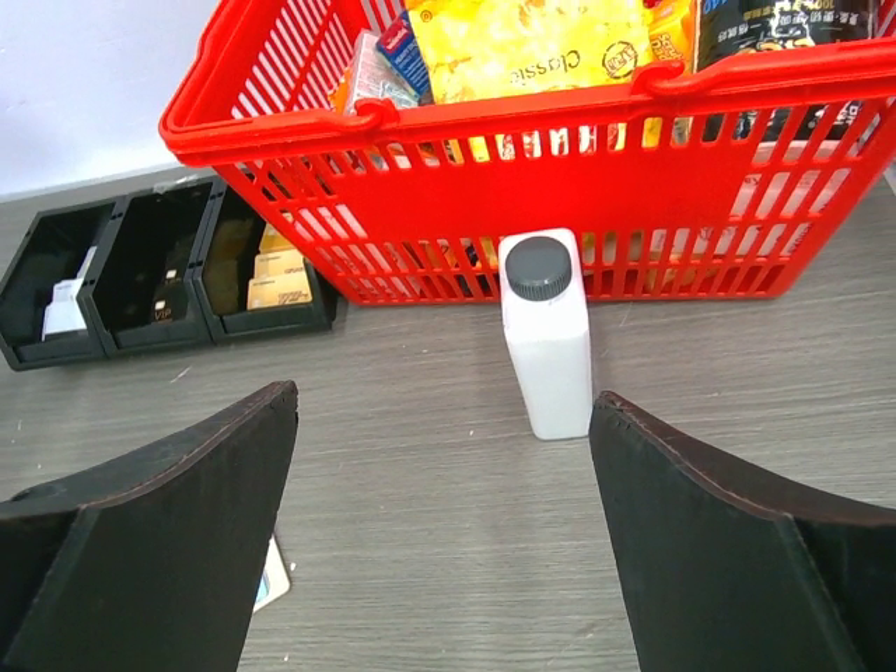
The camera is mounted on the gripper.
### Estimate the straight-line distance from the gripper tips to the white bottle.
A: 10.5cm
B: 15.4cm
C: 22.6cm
B

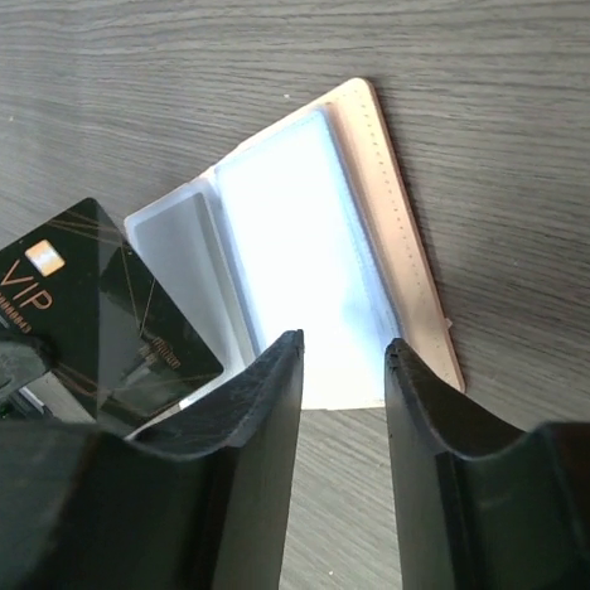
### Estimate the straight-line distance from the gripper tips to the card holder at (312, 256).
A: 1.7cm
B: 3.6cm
B

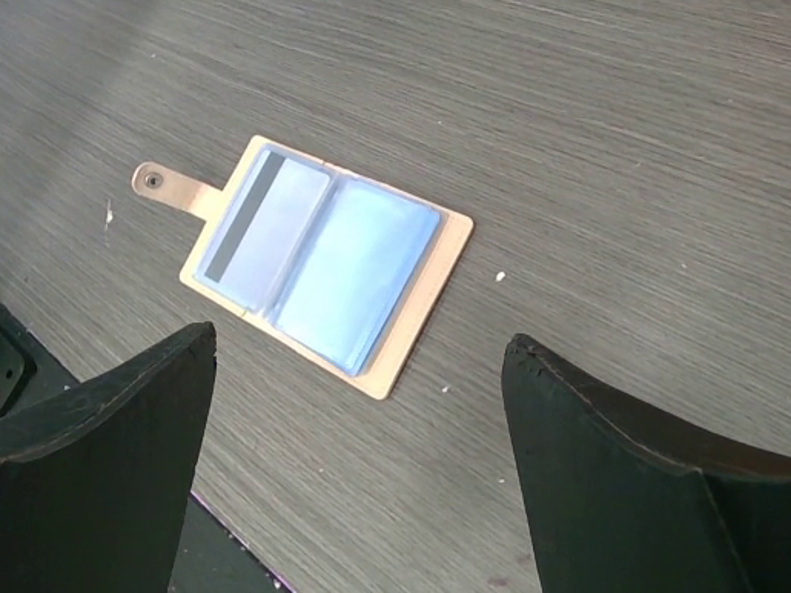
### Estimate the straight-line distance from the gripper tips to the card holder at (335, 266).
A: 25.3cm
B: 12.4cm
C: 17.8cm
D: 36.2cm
C

